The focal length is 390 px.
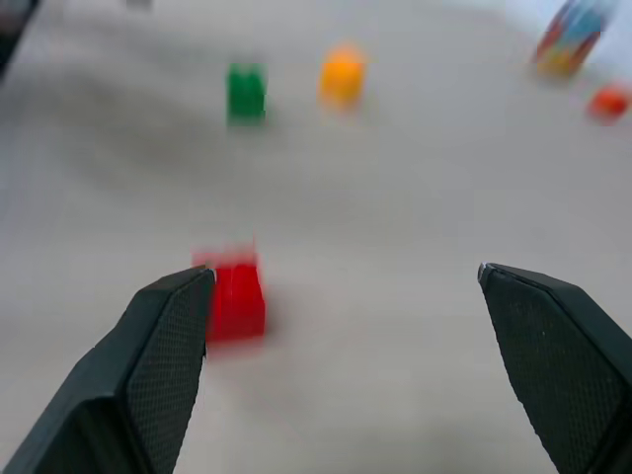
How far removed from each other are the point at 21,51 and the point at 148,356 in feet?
1.368

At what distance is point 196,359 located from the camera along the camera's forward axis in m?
0.084

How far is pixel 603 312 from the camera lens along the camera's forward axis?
6.8cm

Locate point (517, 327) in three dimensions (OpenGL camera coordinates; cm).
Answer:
(4.5, -1.9, -8.4)

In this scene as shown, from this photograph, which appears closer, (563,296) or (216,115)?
(563,296)

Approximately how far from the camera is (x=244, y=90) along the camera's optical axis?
306 mm

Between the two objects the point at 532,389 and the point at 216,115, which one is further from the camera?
the point at 216,115

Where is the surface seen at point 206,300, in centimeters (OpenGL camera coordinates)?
(-2.4, -1.5, -9.3)

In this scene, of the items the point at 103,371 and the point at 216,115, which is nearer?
the point at 103,371

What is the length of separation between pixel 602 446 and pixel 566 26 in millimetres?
613

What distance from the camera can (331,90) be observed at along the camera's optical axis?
36.4 centimetres

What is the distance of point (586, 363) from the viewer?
0.210 ft

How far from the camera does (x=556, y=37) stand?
51.8cm

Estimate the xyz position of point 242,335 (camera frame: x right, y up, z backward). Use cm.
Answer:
(-3.0, -4.4, -17.5)

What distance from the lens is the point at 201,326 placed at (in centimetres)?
8.9

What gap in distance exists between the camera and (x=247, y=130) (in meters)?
0.317

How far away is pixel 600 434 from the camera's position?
2.42 inches

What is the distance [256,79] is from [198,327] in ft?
0.866

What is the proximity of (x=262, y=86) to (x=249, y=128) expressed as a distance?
0.113 feet

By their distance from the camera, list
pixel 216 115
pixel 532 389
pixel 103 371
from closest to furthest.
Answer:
1. pixel 103 371
2. pixel 532 389
3. pixel 216 115

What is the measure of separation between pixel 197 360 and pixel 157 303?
22mm

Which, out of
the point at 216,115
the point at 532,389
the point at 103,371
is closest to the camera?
the point at 103,371

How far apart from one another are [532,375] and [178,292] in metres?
0.073
